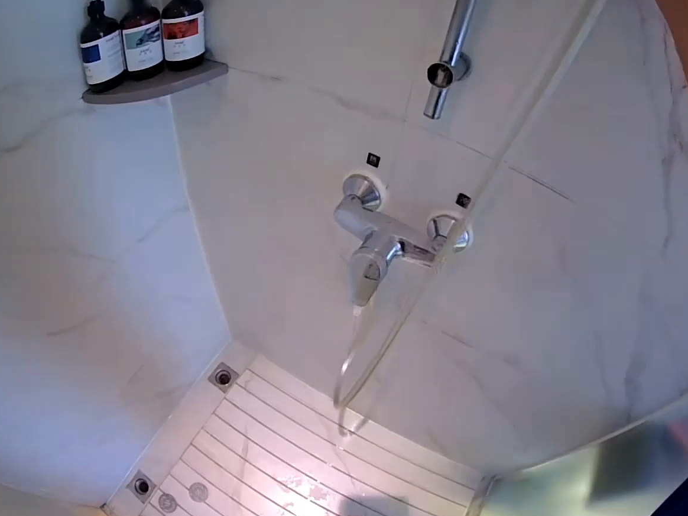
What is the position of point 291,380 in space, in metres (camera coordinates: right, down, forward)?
(-0.218, 0.490, 1.386)

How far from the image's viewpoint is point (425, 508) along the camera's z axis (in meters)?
1.048

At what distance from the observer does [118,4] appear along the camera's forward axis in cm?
39.8

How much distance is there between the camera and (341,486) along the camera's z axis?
3.655 ft

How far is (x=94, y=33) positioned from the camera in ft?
1.380

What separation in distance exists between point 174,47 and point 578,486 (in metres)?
1.346

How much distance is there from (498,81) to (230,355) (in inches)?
55.91

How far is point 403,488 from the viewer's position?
1108 mm

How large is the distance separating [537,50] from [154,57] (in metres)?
0.555

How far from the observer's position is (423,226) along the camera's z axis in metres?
0.552

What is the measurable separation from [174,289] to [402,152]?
769 millimetres

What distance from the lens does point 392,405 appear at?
3.719 feet

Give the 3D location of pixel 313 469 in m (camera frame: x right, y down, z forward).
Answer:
(-0.127, 0.764, 1.152)

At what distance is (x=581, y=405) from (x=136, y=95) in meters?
1.094

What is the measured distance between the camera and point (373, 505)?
1062 mm

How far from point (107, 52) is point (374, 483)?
1.436m

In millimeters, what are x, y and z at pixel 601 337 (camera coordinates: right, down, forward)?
(436, 132, 490)

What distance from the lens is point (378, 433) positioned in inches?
49.85
